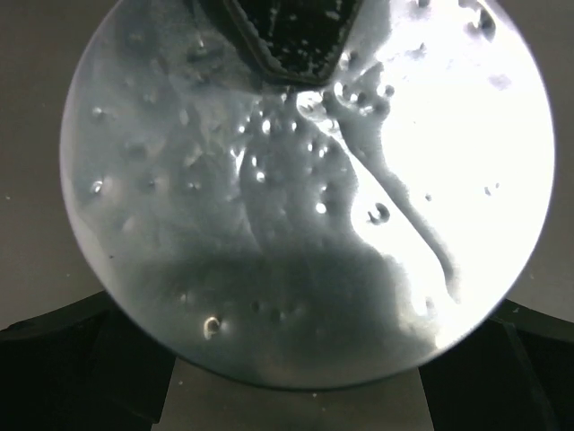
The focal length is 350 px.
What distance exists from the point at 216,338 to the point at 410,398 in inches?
4.68

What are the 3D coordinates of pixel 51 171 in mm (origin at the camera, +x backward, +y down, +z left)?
(-163, -21, 113)

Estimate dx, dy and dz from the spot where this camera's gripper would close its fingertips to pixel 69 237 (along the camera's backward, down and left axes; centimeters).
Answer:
(-0.7, -0.9, 10.1)

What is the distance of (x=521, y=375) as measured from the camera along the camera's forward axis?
0.07m

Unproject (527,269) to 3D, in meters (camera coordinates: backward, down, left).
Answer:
(-0.148, 0.023, -0.101)

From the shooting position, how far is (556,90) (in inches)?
6.37

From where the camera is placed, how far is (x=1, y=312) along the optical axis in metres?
0.15

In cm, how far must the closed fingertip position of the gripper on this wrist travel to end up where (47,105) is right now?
14.2

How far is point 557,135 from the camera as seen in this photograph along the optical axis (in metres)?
0.16

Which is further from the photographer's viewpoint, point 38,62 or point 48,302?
point 38,62

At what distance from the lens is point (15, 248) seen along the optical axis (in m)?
0.16

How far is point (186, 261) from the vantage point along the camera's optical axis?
0.178ft

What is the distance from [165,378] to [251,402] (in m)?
0.04

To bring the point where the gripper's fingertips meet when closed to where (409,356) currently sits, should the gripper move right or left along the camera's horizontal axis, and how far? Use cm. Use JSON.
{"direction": "right", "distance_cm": 1.7}

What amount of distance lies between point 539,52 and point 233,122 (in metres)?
0.18

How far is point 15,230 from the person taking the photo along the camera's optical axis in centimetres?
15.8

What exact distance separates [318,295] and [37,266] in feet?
0.51

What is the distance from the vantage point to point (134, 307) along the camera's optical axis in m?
0.06

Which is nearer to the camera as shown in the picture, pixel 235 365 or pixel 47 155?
pixel 235 365

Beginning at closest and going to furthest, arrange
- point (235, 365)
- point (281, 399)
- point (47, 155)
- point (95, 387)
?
point (235, 365) → point (95, 387) → point (281, 399) → point (47, 155)

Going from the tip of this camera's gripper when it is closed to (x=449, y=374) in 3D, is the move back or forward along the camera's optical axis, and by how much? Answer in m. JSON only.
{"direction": "back", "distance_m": 0.051}

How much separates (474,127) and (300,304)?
0.04 meters

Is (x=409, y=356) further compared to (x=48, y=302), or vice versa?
(x=48, y=302)

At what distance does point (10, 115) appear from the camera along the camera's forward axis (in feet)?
0.55

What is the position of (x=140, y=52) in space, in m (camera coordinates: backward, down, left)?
(-0.060, -0.028, 0.026)

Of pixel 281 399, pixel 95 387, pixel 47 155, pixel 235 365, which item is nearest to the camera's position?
pixel 235 365

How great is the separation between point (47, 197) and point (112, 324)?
0.354 feet
